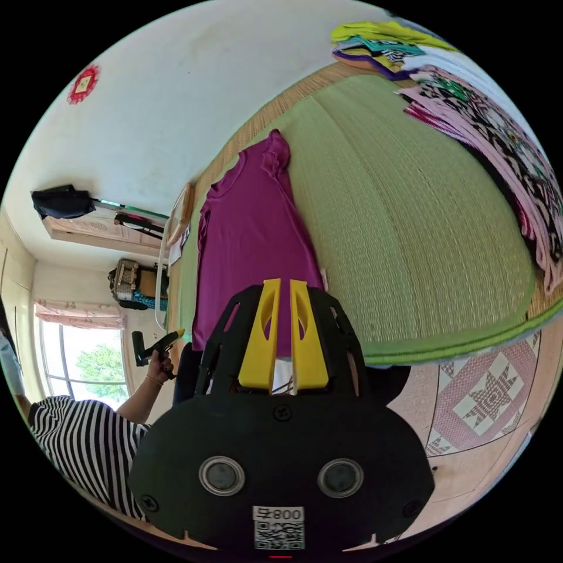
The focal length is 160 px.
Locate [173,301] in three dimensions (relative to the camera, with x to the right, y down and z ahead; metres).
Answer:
(-0.604, 0.091, 0.790)

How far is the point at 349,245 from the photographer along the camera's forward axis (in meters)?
0.206

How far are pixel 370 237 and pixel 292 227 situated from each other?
0.448 feet

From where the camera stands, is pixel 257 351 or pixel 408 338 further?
pixel 408 338

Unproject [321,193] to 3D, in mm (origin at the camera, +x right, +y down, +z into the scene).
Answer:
(64, -152, 245)

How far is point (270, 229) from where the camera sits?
1.036ft

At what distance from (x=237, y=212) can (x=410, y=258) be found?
1.387ft

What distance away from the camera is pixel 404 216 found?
0.517 ft

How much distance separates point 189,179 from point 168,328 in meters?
0.913

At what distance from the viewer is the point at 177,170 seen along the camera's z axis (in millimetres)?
696

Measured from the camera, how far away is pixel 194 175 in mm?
764

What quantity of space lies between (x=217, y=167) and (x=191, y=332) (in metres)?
0.730

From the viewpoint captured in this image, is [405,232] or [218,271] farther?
[218,271]

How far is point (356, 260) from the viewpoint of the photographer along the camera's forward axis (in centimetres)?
19.8

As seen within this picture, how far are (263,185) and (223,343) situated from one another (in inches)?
15.58

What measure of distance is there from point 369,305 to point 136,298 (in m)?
2.575

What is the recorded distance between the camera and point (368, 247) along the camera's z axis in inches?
7.41

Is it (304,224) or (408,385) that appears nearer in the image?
(304,224)

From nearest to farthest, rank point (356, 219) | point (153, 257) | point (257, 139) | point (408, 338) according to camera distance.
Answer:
point (408, 338) → point (356, 219) → point (257, 139) → point (153, 257)

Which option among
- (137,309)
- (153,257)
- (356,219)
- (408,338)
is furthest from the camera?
(137,309)

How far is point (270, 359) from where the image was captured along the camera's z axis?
0.067 meters

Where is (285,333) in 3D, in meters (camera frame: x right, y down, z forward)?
(0.004, 0.078, 0.262)

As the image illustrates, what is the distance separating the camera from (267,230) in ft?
1.053
